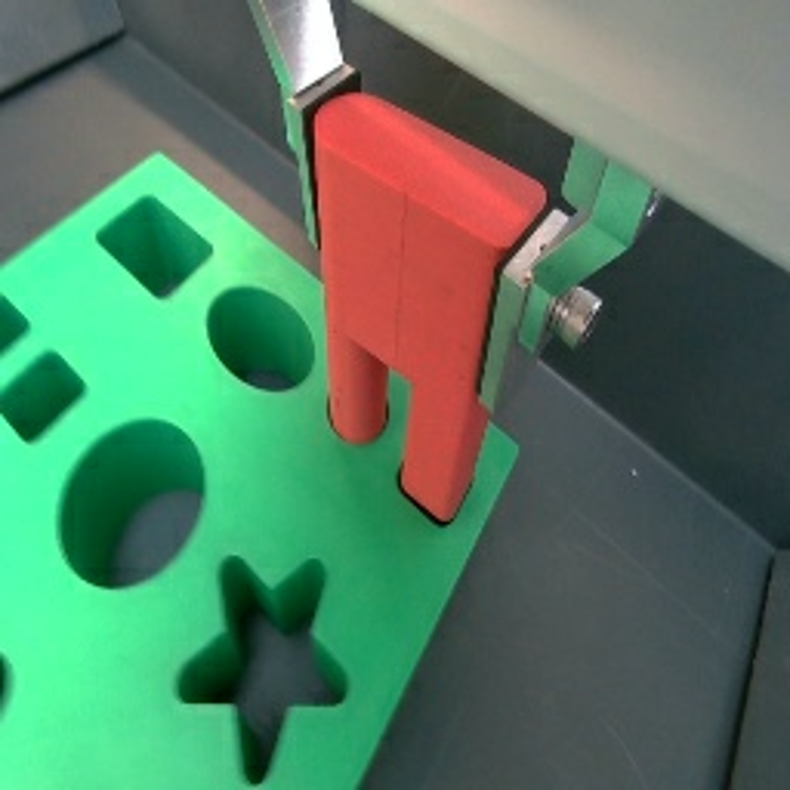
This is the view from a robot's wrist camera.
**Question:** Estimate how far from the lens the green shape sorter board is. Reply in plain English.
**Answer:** Roughly 22.1 centimeters from the viewpoint.

